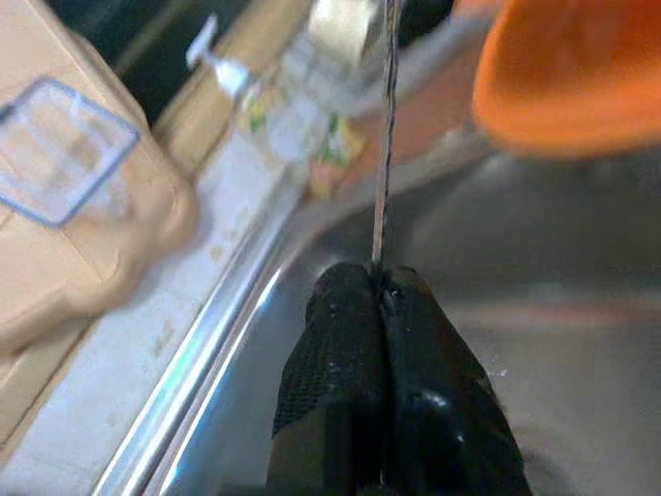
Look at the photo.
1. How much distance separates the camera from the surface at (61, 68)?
About 42.0 cm
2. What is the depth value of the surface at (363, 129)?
About 46.0 cm
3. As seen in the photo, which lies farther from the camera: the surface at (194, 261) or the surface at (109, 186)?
The surface at (194, 261)
